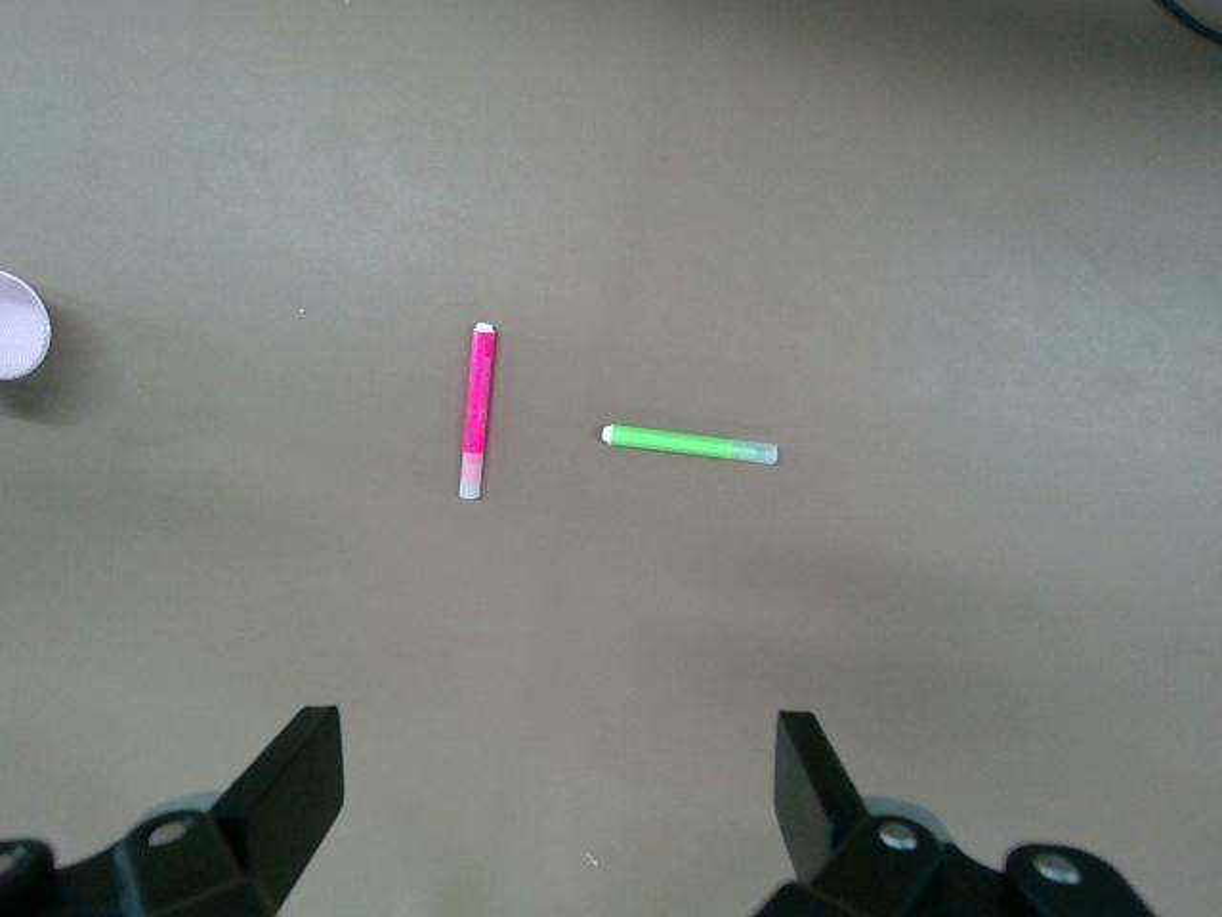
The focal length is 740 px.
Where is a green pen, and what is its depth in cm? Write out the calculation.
Position in the image: (634, 438)
Opposite edges: (602, 433), (778, 454)
Apparent span = sqrt((778 - 602)**2 + (454 - 433)**2) = 177 px
Real span ~ 13.6 cm
Distance = focal length * real span / apparent span = 740 * 13.6 / 177 = 56.9 cm
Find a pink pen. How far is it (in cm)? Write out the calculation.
Position in the image: (485, 335)
Opposite edges: (469, 499), (485, 324)
Apparent span = sqrt((485 - 469)**2 + (499 - 324)**2) = 176 px
Real span ~ 13.3 cm
Distance = focal length * real span / apparent span = 740 * 13.3 / 176 = 55.9 cm
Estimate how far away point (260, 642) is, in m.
0.59
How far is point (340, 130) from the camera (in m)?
0.54
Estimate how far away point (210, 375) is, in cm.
56.3
